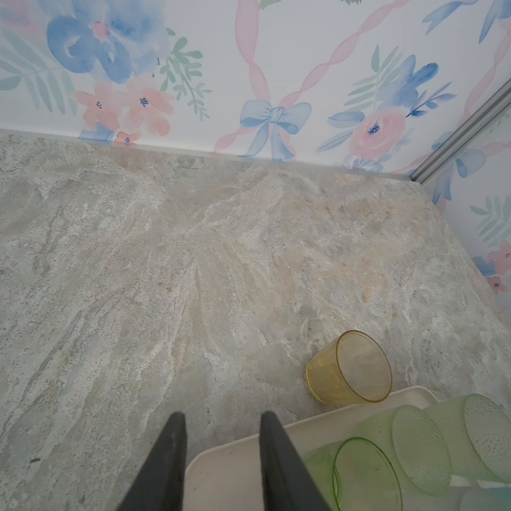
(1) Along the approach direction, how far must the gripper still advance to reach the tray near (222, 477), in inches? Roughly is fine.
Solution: 4 inches
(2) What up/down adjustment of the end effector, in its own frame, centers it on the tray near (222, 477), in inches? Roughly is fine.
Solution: down 9 inches
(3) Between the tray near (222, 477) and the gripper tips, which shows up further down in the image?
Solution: the tray near (222, 477)
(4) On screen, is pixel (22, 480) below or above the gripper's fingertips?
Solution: below
